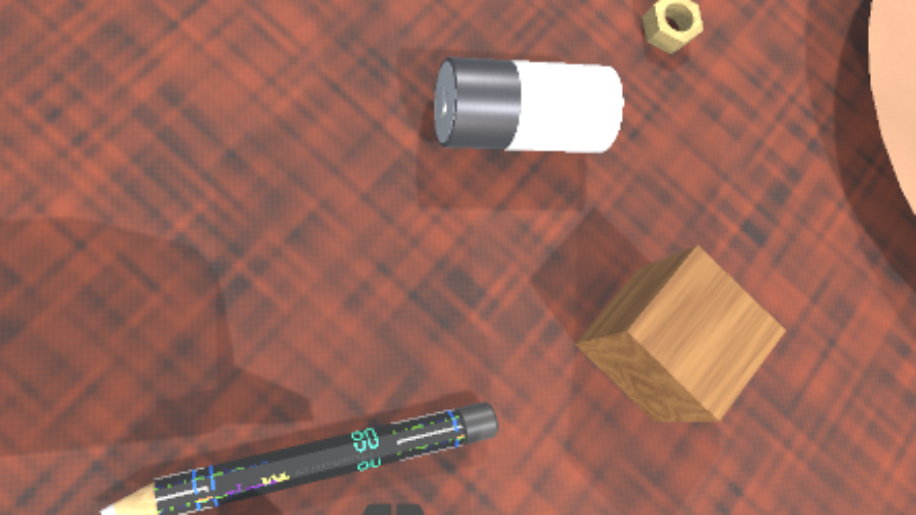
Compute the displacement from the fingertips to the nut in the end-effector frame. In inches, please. right 3.8 in; up 4.6 in; forward 4.3 in
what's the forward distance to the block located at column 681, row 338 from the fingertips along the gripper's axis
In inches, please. around 1.4 in
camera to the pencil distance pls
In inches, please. around 7.7 in
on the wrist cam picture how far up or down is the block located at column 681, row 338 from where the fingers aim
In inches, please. up 1.1 in
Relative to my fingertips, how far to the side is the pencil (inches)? left 0.9 in
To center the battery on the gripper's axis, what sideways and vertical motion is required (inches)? right 1.5 in; up 3.5 in
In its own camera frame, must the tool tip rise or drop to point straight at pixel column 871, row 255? up
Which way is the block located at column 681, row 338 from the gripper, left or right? right
